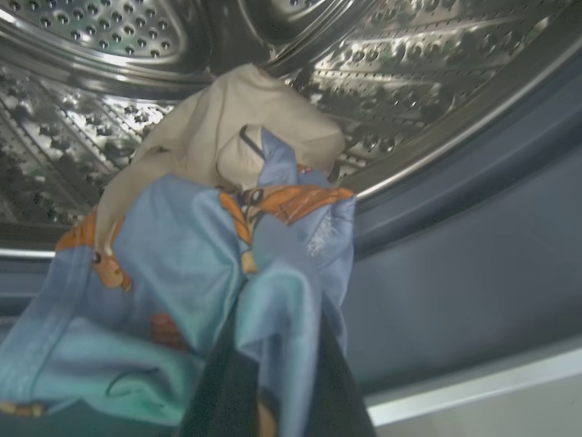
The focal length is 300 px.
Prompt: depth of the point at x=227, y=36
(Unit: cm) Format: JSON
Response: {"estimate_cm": 34.5}

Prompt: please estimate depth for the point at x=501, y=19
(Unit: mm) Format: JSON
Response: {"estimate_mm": 212}

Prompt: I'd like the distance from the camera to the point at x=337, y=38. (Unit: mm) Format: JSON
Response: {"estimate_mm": 355}

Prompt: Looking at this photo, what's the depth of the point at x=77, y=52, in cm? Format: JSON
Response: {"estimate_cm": 32.1}

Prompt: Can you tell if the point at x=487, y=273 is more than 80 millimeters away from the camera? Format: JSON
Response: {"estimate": true}

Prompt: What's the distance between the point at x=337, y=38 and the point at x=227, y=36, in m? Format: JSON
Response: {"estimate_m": 0.133}

